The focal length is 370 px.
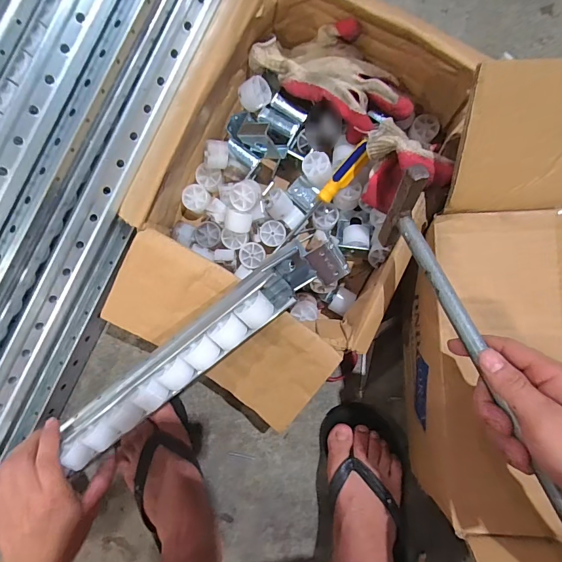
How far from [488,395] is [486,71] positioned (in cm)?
26.8

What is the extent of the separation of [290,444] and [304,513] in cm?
9.4

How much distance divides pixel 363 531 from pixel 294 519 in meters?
0.11

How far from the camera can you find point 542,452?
25.0cm

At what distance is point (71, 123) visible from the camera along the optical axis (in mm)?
416

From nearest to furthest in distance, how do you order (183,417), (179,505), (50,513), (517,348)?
(517,348), (50,513), (179,505), (183,417)

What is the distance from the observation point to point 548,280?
1.212ft

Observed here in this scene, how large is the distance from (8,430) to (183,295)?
0.925 ft

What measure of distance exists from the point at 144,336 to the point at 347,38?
17.06 inches

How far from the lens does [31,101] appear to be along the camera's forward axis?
38.9 cm

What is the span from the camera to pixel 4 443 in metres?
0.46

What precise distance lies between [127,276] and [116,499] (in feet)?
1.08

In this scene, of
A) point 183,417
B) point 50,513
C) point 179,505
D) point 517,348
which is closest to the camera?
point 517,348

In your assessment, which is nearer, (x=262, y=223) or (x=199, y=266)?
(x=199, y=266)

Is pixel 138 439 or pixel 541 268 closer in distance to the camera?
pixel 541 268

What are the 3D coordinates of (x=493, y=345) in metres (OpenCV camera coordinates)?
(0.171, 0.052, 0.299)

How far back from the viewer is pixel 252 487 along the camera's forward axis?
20.22 inches

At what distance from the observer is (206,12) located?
449 mm

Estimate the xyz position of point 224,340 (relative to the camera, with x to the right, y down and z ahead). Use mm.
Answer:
(-58, 61, 382)

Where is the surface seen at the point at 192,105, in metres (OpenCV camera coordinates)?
(-0.094, -0.186, 0.396)

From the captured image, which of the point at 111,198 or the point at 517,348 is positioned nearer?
the point at 517,348

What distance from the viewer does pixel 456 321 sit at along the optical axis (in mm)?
312

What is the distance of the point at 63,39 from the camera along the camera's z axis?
0.39 metres
